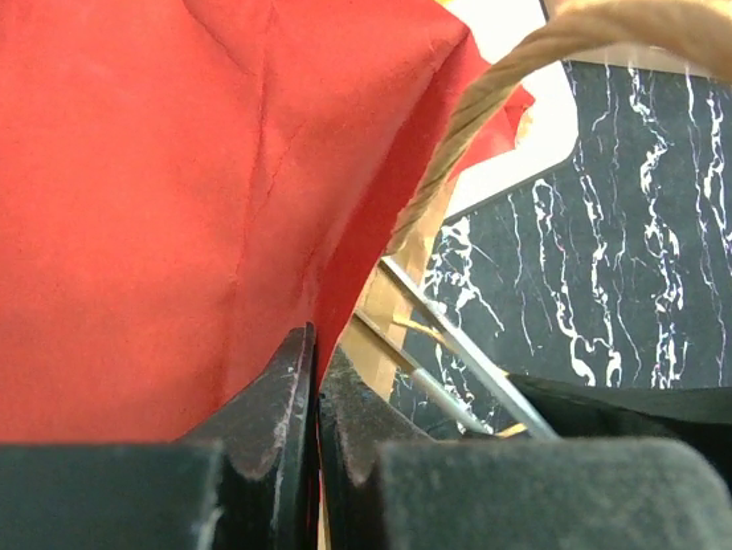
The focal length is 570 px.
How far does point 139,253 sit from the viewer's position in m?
0.186

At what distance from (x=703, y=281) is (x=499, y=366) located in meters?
0.298

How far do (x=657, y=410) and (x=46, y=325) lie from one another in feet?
0.705

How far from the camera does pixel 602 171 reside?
1.773ft

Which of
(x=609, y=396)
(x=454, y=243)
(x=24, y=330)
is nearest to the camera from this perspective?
(x=24, y=330)

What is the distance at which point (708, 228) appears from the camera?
62.9cm

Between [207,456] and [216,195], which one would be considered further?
[216,195]

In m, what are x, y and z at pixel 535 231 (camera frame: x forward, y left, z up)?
(0.490, -0.141, 0.037)

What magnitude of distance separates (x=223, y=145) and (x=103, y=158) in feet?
0.136

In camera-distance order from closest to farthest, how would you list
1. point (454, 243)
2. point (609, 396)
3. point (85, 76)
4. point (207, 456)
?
1. point (207, 456)
2. point (85, 76)
3. point (609, 396)
4. point (454, 243)

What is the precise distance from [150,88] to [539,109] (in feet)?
1.228

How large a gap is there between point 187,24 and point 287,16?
3.8 centimetres

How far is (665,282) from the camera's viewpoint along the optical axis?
58.2 cm

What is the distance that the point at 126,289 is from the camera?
183 mm

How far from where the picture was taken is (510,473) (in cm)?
3.5

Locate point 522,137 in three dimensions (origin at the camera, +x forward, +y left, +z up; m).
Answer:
(0.480, -0.128, 0.114)

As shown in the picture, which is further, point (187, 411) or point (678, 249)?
point (678, 249)

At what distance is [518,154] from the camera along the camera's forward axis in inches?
18.71

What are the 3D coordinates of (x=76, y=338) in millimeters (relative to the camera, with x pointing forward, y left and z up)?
(177, 93, -20)

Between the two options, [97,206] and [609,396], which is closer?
[97,206]

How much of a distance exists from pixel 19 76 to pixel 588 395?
0.244m

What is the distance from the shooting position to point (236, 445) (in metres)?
0.077

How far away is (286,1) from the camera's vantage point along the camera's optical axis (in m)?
0.199
